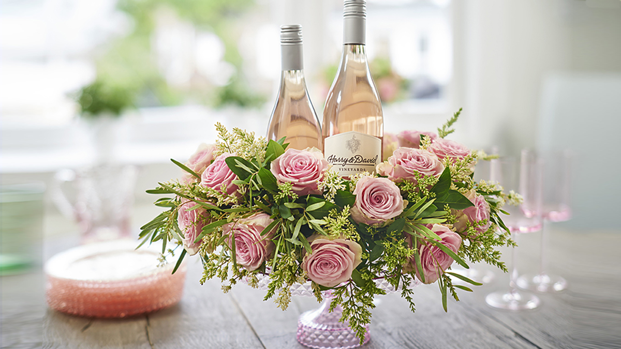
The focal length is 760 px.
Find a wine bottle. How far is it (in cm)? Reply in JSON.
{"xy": [293, 97], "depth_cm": 105.3}
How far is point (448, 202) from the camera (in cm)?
91.6
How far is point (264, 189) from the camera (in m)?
0.92
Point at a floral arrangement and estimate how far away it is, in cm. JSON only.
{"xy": [333, 218], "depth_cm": 89.1}
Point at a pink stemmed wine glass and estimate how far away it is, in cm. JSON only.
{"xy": [518, 219], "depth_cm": 122.2}
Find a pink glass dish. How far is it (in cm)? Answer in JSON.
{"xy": [111, 281], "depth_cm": 108.6}
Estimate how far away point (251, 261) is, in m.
0.89
